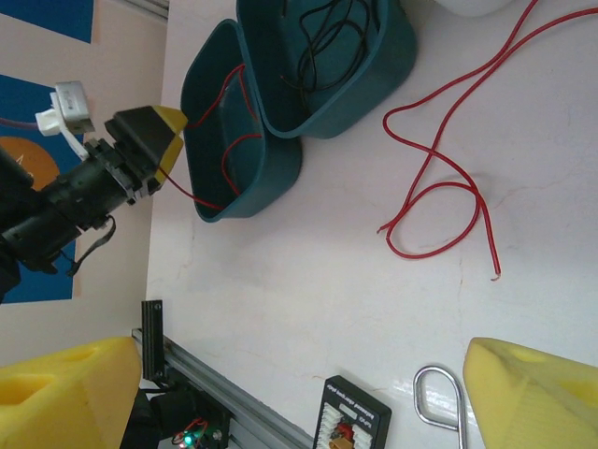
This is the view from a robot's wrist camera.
I need to move sideways to line up with the dark teal plastic tray at pixel (264, 166), and the move is 0.038 m to the left.
Moving straight along its axis, the tool tip reaches the level of the dark teal plastic tray at pixel (264, 166) after 0.300 m.
